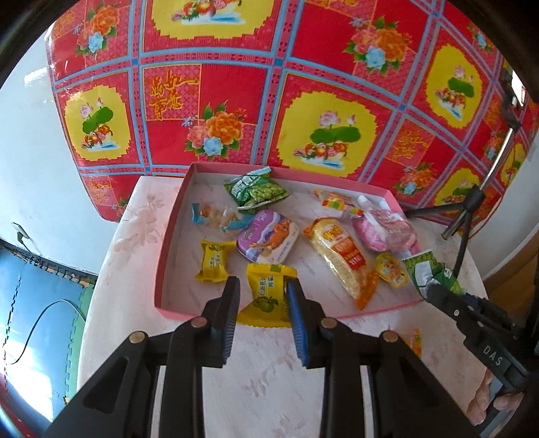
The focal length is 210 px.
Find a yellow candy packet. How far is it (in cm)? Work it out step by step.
Location: (268, 309)
Edge pixels: (263, 327), (271, 264)
Span in pixels = sqrt((271 - 263)^2 + (327 - 264)^2) = 64 px
Real span ≈ 3.8 cm
Depth = focal length * real span / span in pixels = 210 * 3.8 / 64 = 12.5 cm
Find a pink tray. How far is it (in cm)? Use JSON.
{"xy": [182, 297], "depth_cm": 16.0}
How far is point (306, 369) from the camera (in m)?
0.139
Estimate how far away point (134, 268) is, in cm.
16.5
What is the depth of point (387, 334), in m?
0.065
